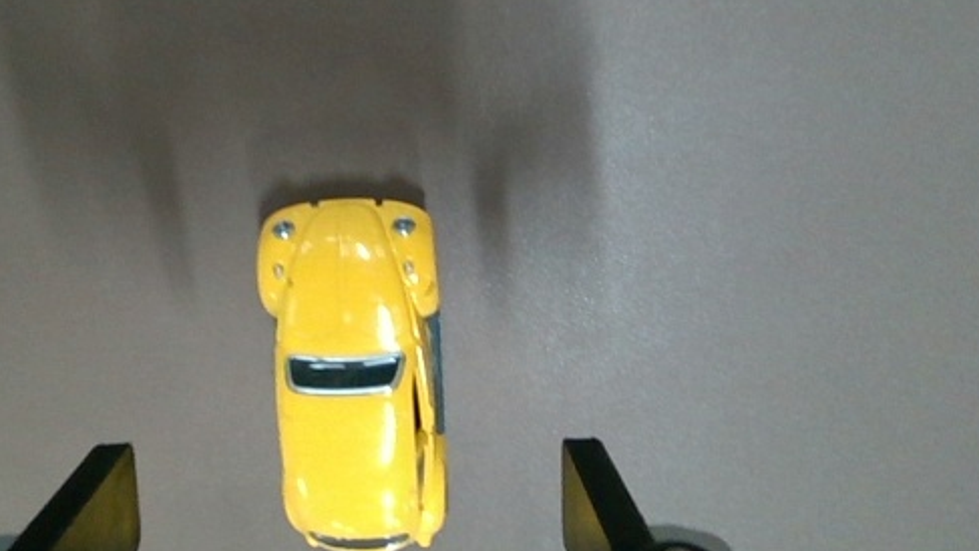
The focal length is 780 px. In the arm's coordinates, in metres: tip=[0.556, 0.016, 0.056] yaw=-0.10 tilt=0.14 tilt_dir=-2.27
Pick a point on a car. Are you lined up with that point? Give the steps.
Car: pixel (352, 373)
Where the gripper would land: (360, 417)
Gap right in the image: about -0.001 m
Gap up in the image: about 0.011 m
Image right, in the arm's axes = (cos(yaw), sin(yaw)) = (cos(-0.10), sin(-0.10)) = (0.995, -0.100)
Image up, in the arm's axes = (-sin(yaw), cos(yaw)) = (0.100, 0.995)
Move = gap right * image right + gap up * image up = -0.001 * (0.995, -0.100) + 0.011 * (0.100, 0.995) = (0.000, 0.011) m
Goal = tip + move = (0.556, 0.016) + (0.000, 0.011) = (0.556, 0.027) m
Length of the move = sqrt(0.000^2 + 0.011^2) = 0.011 m
Lined up (within 0.02 m)? 0.011 < 0.02, so yes
